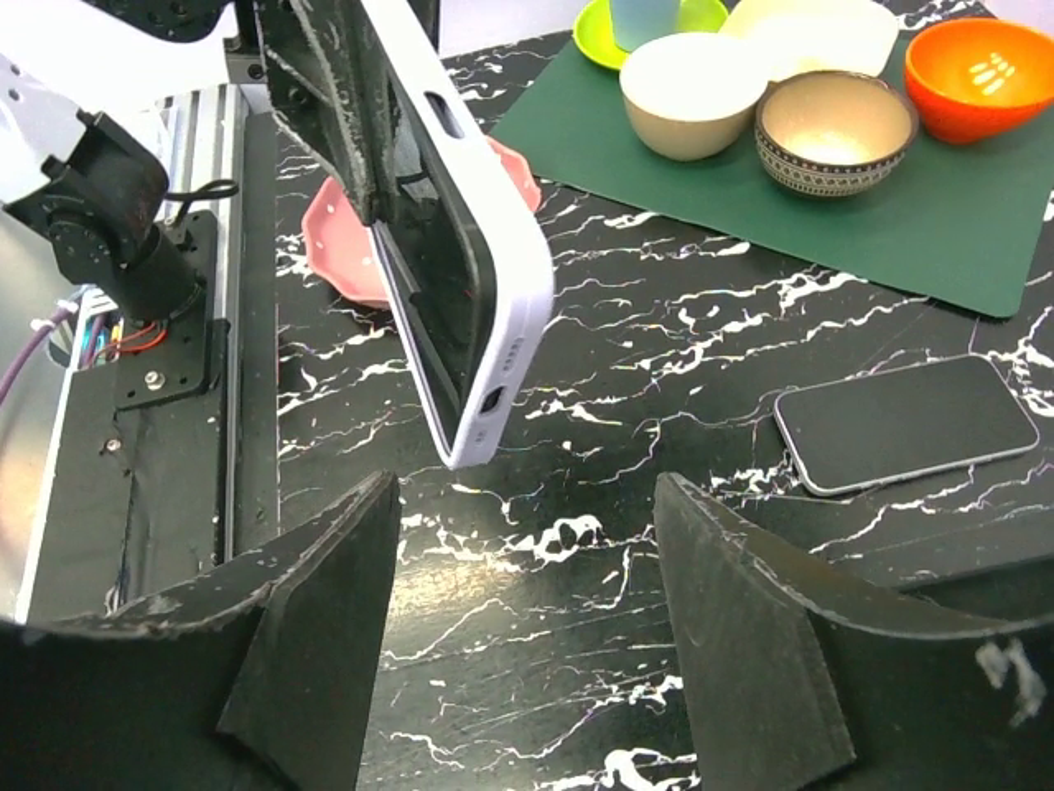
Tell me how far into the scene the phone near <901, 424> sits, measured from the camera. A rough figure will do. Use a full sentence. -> In camera coordinates, the phone near <901, 424> has a depth of 0.40m.
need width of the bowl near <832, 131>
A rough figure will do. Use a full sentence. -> To fit around the bowl near <832, 131>, the fingers should spread 0.11m.
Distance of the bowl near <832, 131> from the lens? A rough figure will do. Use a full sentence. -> Looking through the camera, the bowl near <832, 131> is about 0.50m away.
